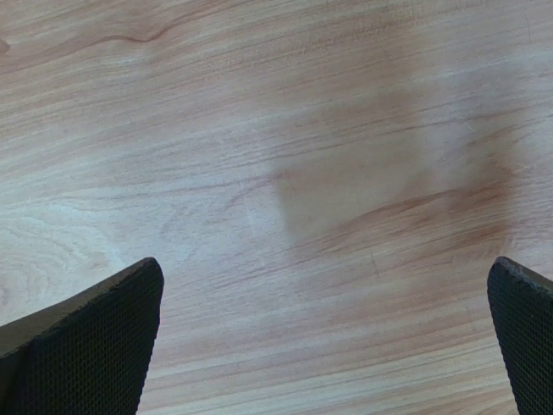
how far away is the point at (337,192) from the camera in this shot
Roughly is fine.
0.20m.
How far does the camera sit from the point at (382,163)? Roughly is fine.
0.20m.
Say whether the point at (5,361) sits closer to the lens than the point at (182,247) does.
Yes.
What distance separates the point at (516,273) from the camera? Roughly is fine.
0.13m.
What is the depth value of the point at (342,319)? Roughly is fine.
0.21m.
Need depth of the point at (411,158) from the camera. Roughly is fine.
0.19m.
